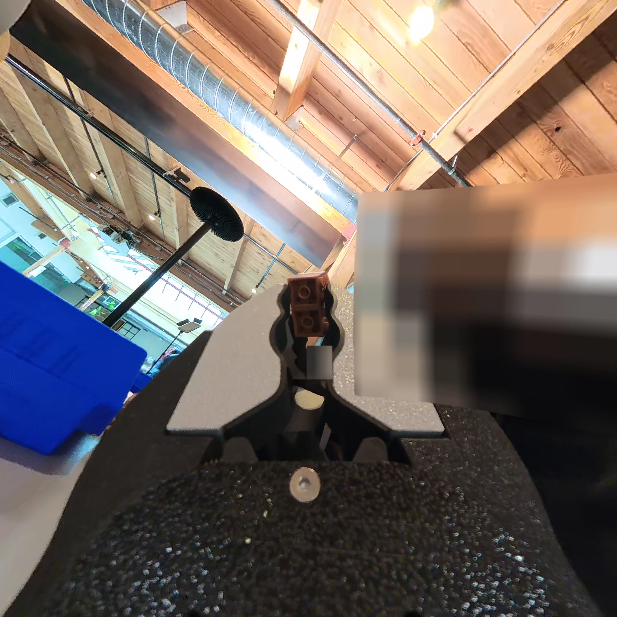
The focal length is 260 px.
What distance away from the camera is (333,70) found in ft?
7.004

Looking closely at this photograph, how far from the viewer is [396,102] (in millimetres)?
2108

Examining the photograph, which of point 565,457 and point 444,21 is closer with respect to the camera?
point 565,457

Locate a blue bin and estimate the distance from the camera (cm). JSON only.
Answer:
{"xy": [50, 367], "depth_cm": 21.1}

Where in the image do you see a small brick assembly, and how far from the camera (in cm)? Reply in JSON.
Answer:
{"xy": [305, 308], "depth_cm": 13.3}

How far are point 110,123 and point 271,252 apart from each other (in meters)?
2.915

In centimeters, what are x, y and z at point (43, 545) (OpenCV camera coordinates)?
(-13.2, 11.8, 12.9)

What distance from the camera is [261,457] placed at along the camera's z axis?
0.162 meters

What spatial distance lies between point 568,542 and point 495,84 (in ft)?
7.399

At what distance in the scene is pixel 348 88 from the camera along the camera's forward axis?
2181 millimetres

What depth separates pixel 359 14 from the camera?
5.971 ft

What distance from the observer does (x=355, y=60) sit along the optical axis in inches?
79.94

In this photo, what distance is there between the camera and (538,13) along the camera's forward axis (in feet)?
4.777

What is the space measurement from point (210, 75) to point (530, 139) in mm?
2337

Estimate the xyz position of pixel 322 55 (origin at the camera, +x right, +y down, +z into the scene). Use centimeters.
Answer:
(11.0, -203.9, 208.9)

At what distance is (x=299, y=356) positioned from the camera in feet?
0.588

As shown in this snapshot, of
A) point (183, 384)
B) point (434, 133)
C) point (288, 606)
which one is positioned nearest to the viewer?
point (288, 606)

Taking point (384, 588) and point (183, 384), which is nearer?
point (384, 588)
